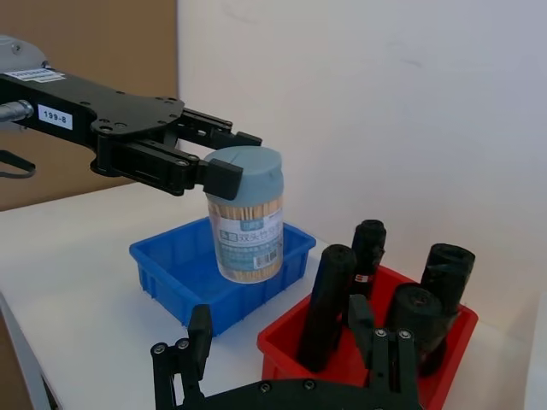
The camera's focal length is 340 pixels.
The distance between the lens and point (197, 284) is 53 centimeters.
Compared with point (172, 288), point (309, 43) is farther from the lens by 17 centimeters.
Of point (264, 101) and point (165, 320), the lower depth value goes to point (165, 320).
